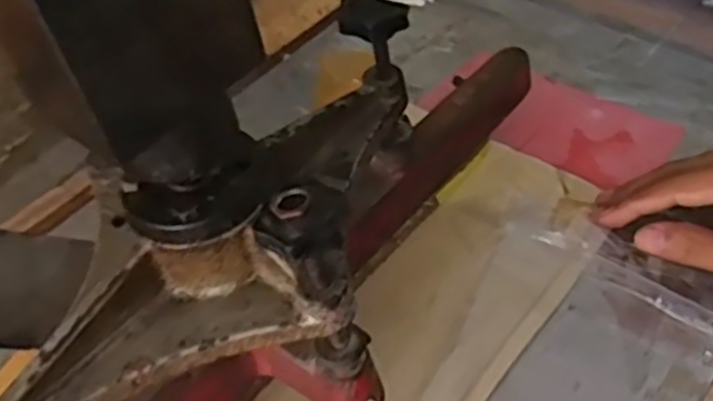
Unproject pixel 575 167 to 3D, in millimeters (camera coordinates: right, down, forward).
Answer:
(148, -22, 527)

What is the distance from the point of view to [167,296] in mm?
356

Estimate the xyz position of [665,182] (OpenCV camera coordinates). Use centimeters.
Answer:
(17.7, -1.0, 44.3)

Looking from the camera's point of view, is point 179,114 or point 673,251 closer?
point 179,114

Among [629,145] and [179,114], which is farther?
[629,145]

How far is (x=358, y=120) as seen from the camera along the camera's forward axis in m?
0.407

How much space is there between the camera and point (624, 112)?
553mm

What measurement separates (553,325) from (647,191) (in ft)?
0.312

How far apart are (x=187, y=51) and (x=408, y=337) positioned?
23.5cm

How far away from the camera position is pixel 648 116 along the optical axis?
54.8cm

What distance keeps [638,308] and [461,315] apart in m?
0.100

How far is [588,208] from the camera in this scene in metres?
0.495

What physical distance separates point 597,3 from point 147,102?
0.468 metres

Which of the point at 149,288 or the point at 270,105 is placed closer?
the point at 149,288

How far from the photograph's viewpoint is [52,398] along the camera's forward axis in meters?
0.333

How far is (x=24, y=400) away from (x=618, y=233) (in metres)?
0.317

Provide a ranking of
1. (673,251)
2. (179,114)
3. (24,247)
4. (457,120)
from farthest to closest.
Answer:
1. (457,120)
2. (673,251)
3. (24,247)
4. (179,114)

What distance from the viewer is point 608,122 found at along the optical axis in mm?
548

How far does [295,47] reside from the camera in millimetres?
665

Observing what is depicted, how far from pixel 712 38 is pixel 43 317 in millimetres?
498

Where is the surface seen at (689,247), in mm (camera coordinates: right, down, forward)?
(184, 26, 424)

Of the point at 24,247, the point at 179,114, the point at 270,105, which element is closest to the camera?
the point at 179,114

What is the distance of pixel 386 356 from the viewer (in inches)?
17.75
